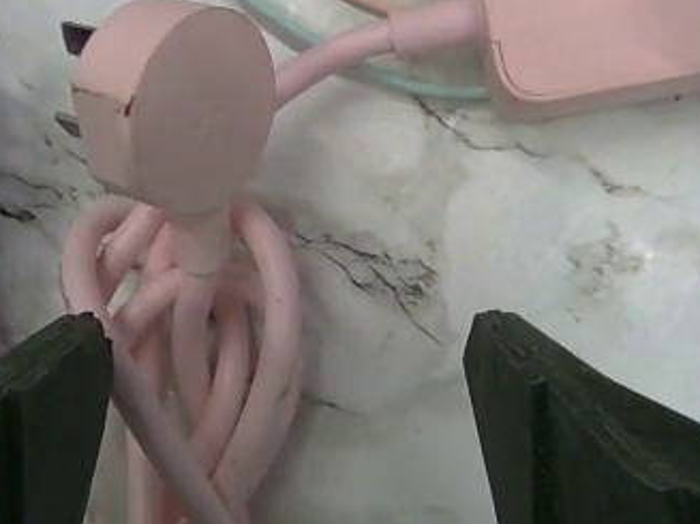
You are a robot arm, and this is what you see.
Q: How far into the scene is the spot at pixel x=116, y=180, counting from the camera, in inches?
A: About 5 in from the camera.
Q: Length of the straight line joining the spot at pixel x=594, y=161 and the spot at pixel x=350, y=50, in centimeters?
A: It's about 6 cm.
